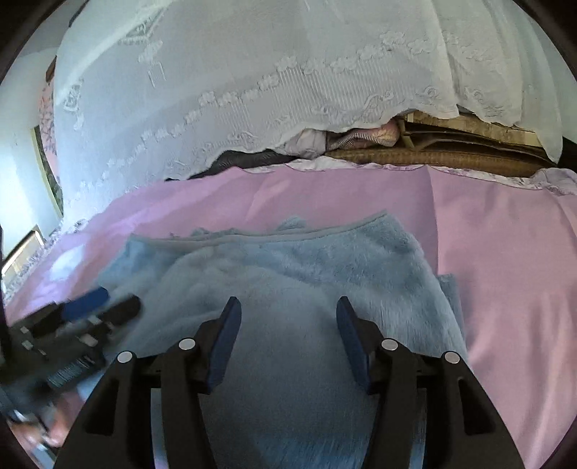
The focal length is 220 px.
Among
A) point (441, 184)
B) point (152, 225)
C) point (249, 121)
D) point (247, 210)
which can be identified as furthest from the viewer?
point (249, 121)

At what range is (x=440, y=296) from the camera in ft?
0.352

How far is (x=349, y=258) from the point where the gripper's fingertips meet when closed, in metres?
0.058

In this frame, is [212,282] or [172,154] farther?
[172,154]

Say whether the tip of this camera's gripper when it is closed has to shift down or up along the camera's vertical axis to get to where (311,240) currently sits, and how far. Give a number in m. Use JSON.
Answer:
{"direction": "up", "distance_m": 0.040}

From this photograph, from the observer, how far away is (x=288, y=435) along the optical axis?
0.075m

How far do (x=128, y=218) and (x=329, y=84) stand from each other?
0.477 m

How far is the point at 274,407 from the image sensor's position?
86mm

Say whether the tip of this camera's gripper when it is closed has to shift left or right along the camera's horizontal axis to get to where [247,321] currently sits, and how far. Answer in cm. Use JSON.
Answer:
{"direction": "left", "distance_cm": 2.8}

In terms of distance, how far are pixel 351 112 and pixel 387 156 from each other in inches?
4.51

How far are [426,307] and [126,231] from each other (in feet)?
1.530

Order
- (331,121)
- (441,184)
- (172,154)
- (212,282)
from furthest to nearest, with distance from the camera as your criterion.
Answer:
(172,154) → (331,121) → (441,184) → (212,282)

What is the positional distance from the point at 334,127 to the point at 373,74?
0.477 ft

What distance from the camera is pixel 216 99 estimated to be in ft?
1.427

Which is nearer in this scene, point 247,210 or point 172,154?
point 247,210

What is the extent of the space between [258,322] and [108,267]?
222 millimetres

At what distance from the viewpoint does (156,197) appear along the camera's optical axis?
417 millimetres

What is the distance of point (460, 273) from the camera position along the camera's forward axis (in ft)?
0.507

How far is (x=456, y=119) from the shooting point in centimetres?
30.7

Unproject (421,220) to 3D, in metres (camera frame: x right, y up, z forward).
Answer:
(0.140, 0.026, 0.207)

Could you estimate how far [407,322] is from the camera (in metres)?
0.108

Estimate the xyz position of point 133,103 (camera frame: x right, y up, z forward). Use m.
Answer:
(-0.471, 0.427, 0.438)

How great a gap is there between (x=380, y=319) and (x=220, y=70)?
574 mm

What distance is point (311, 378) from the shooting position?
9.6cm

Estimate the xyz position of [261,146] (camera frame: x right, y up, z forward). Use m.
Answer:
(-0.070, 0.236, 0.489)

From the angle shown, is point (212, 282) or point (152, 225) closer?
point (212, 282)

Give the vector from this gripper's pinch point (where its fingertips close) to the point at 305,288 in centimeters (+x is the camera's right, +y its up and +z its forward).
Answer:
(0.9, 0.8, 1.8)
